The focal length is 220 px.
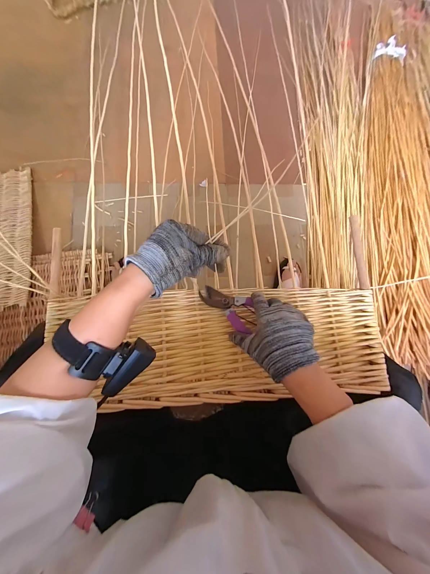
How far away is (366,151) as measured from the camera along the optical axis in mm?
885

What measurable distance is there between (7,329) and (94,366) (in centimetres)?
66.5

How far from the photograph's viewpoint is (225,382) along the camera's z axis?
360 mm

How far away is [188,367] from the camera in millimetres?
367

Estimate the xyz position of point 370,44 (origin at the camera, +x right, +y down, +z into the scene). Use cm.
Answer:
(65.9, -102.9, 94.3)

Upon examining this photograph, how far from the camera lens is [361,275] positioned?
82.0 centimetres

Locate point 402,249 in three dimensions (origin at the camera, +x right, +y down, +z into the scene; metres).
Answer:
(0.666, -0.133, 0.788)

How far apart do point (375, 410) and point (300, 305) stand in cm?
18.1

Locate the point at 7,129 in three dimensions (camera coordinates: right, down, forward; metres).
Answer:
(-0.796, -0.603, 0.850)

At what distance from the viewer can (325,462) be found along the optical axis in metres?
0.26

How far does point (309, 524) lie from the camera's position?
0.23 m

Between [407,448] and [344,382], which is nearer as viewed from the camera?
[407,448]

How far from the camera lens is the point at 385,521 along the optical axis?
21.9cm

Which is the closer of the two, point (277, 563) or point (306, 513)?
point (277, 563)

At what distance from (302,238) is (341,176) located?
0.992ft

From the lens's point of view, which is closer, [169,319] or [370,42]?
[169,319]

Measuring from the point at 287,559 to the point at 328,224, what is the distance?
0.92 m

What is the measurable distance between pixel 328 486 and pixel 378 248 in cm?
82.9

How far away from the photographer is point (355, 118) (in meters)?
0.91

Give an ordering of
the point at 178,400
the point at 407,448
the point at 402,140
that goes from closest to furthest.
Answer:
the point at 407,448, the point at 178,400, the point at 402,140

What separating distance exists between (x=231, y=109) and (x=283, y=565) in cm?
112.1

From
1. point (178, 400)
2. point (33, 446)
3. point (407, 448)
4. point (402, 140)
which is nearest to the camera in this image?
point (33, 446)

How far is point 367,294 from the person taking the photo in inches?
15.65
